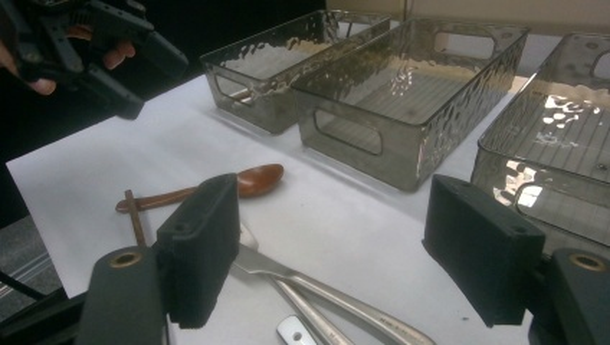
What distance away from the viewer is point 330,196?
308 mm

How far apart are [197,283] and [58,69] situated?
23.1cm

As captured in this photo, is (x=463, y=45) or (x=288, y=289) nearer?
(x=288, y=289)

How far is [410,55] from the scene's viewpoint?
474 millimetres

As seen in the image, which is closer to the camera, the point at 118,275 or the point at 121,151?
the point at 118,275

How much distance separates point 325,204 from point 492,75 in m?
0.23

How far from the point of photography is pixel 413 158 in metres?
0.27

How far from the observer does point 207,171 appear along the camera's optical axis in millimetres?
365

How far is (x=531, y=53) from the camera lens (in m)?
0.48

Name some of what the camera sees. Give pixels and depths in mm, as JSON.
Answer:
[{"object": "rippled bin walls", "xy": [389, 79], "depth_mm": 466}]

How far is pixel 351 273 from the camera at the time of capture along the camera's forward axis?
242mm

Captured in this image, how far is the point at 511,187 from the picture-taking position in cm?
21.5

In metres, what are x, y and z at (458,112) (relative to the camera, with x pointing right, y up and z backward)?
(0.144, 0.056, -0.292)

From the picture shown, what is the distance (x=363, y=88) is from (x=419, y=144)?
19.4cm

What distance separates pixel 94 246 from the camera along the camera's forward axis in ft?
0.98

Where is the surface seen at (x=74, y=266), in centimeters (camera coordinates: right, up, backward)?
(-21.1, -8.6, -28.5)

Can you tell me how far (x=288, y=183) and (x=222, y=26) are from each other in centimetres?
46.6

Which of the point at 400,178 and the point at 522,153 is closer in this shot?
the point at 400,178
